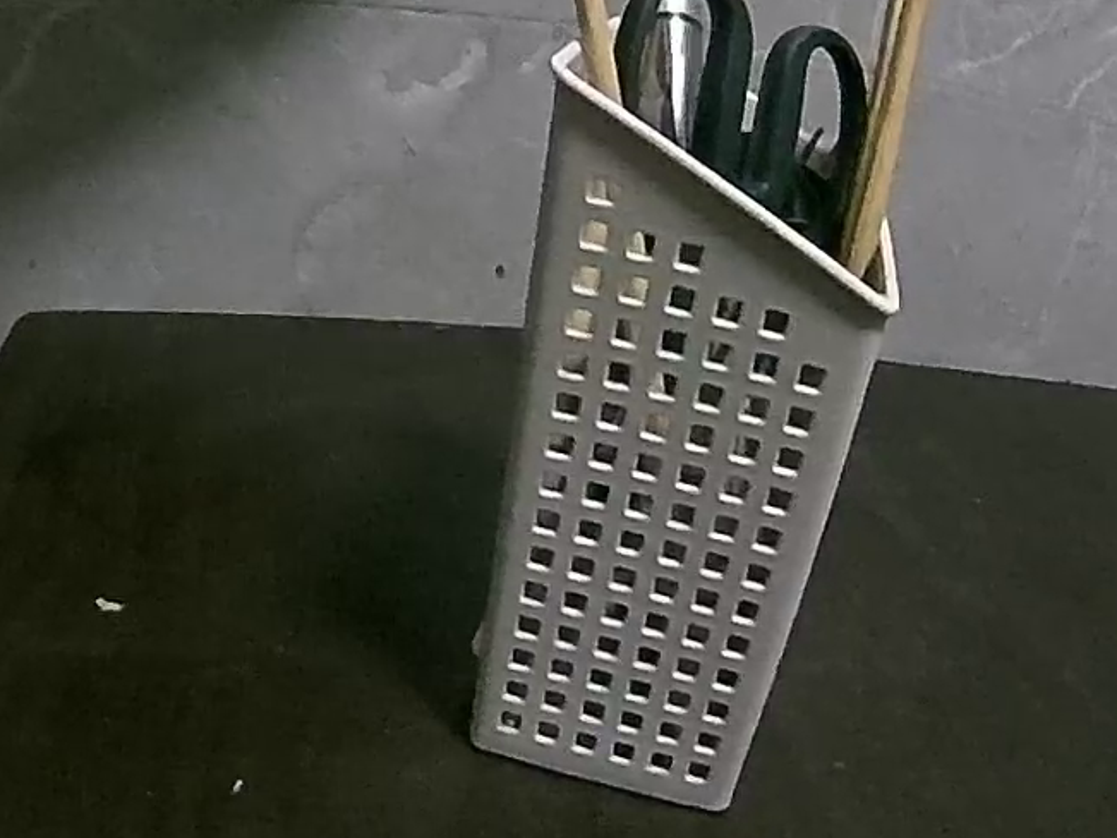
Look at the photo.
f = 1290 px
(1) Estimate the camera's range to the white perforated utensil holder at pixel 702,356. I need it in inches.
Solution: Around 9.9 inches.
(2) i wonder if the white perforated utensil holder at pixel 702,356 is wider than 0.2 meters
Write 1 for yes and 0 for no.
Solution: 0
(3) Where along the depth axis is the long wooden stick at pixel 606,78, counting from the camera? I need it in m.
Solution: About 0.254 meters.
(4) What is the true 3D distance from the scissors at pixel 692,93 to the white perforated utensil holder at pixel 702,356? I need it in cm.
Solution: It's about 7.3 centimeters.
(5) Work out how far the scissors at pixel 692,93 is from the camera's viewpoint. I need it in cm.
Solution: The camera is 27.8 centimeters from the scissors at pixel 692,93.
